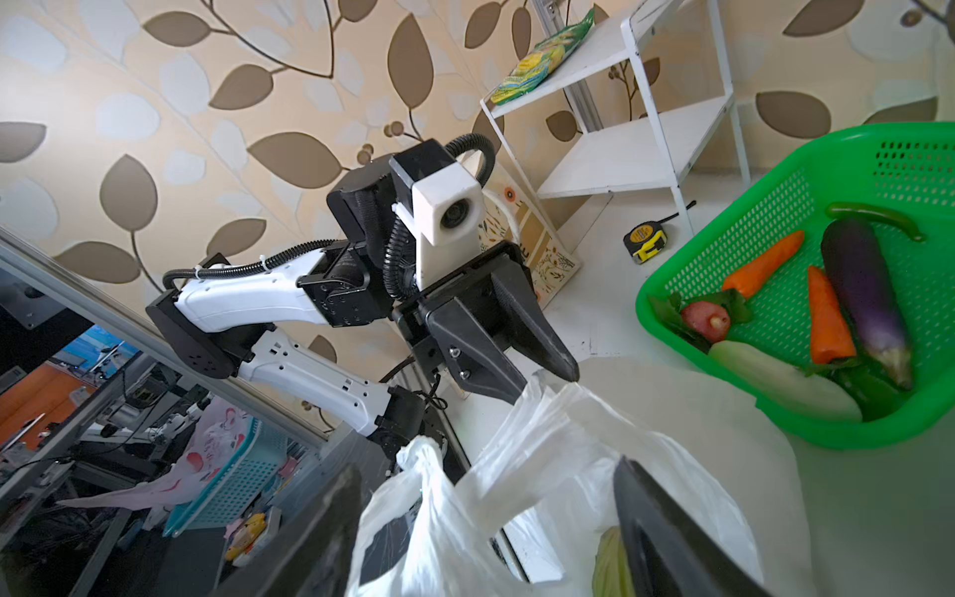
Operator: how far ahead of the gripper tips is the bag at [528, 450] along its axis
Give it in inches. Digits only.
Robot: 1.3
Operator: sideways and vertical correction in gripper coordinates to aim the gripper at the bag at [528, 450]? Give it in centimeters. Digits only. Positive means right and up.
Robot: [+1.8, -3.0]
